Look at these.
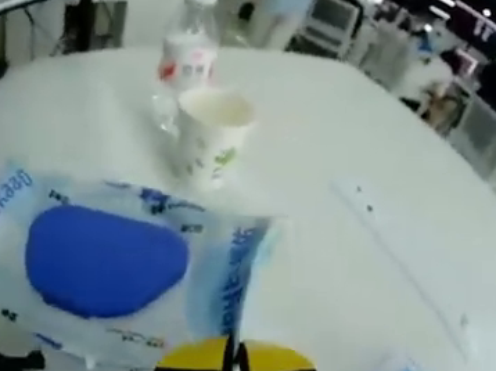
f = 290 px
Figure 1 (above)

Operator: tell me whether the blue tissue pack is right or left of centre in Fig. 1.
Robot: left
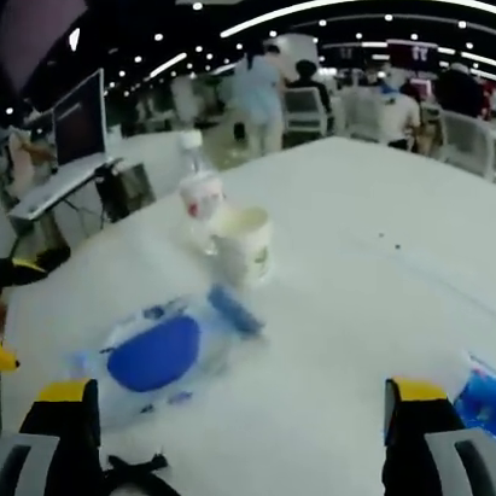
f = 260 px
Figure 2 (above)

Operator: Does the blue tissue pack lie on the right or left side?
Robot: left
